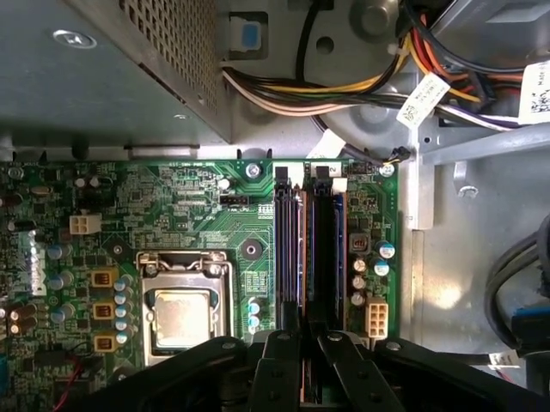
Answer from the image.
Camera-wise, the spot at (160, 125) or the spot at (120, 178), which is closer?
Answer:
The spot at (160, 125)
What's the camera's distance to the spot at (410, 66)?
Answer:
18.1 cm
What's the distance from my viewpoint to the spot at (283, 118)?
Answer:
19.1 cm
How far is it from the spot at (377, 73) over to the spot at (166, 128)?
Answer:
12.3 cm
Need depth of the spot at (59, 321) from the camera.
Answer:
18.3 cm
